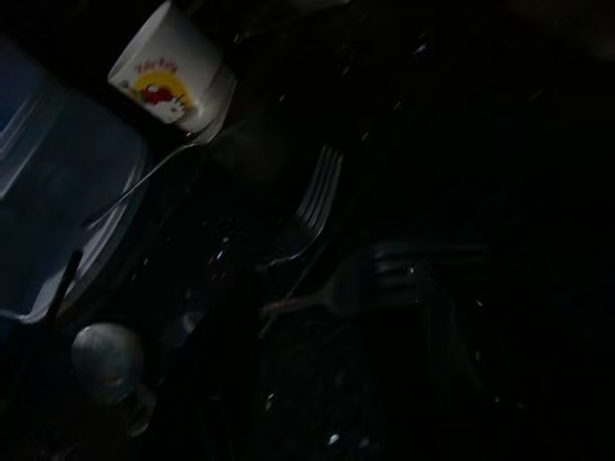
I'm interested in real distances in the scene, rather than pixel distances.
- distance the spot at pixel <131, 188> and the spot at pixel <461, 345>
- 34.7 centimetres
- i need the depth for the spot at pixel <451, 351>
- 7.8 centimetres
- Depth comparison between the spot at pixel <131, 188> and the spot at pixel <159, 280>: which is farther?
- the spot at pixel <131, 188>
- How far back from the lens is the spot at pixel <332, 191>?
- 20.0 centimetres
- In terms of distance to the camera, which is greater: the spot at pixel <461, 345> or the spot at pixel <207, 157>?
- the spot at pixel <207, 157>
